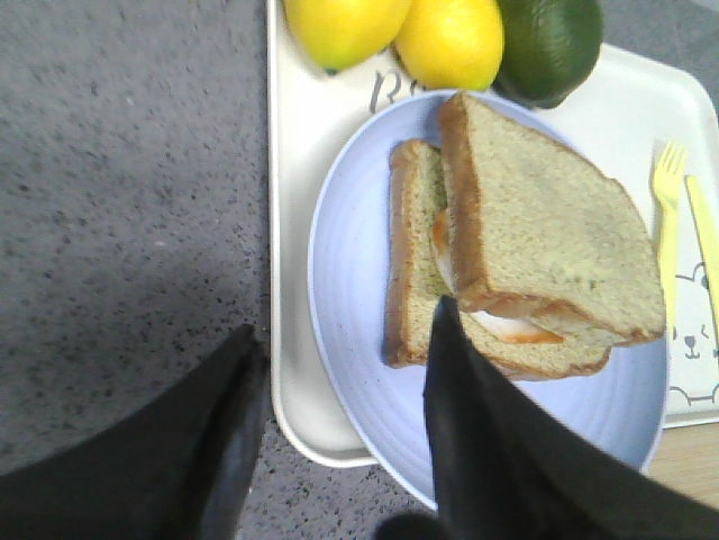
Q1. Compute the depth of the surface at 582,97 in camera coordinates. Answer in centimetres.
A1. 40 cm

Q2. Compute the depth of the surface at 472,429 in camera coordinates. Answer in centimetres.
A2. 9 cm

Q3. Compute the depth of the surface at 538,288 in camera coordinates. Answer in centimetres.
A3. 24 cm

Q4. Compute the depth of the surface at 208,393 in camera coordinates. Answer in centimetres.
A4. 9 cm

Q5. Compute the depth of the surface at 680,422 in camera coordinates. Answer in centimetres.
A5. 36 cm

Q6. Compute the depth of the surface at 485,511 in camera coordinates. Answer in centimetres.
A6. 9 cm

